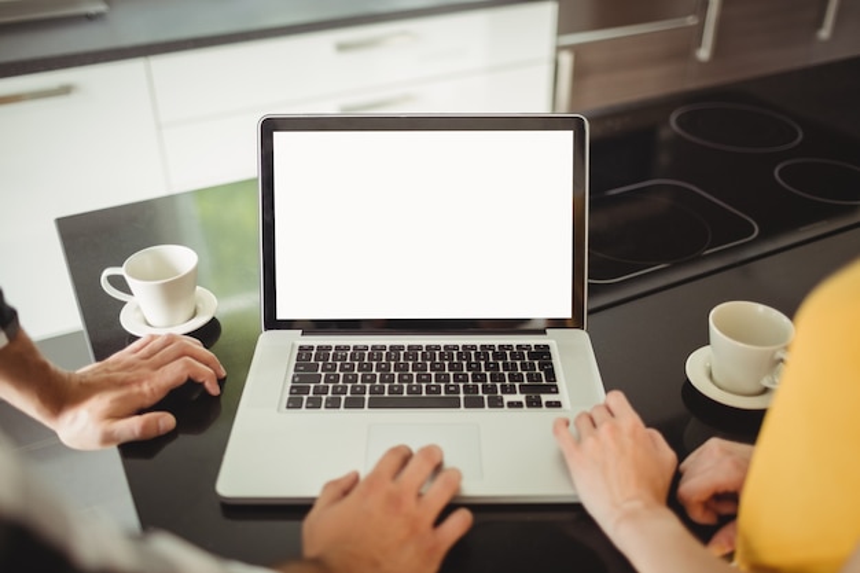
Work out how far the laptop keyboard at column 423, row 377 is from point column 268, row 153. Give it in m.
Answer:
~0.3 metres
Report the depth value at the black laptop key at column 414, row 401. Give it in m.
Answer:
~1.3 metres
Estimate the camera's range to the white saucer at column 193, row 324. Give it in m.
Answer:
~1.4 metres
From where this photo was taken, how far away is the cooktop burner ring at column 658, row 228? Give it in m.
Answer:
~1.6 metres
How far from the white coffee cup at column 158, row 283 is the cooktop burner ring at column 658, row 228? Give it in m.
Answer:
~0.6 metres
